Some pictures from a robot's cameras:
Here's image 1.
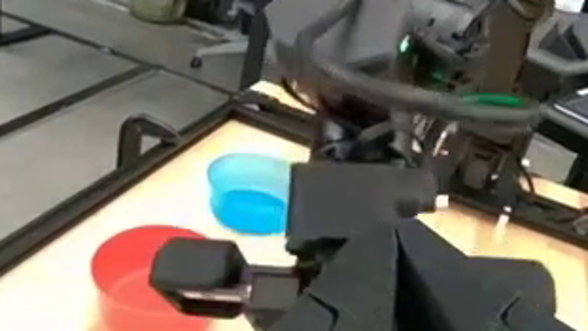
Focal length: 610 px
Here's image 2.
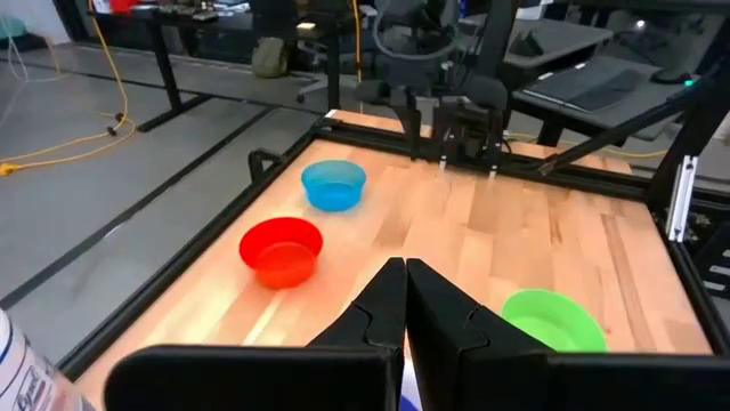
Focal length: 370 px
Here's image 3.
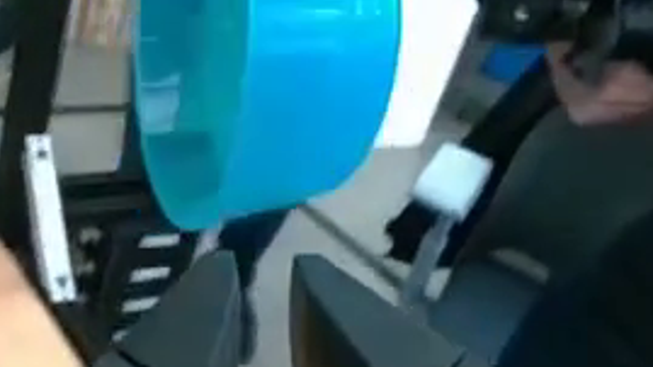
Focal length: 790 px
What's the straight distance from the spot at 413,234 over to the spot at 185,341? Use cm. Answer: Roughly 144.3 cm in a straight line.
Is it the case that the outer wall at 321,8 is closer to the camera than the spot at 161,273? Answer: yep
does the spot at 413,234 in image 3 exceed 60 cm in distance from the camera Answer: yep
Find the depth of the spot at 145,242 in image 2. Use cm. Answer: Roughly 175.1 cm.
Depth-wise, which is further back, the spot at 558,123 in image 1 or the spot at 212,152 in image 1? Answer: That's the spot at 558,123 in image 1.
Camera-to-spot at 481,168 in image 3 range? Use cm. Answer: 145.5 cm from the camera.
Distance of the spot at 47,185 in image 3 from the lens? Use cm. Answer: It's 69.6 cm away.
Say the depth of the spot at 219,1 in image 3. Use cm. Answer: Estimated at 26.3 cm.
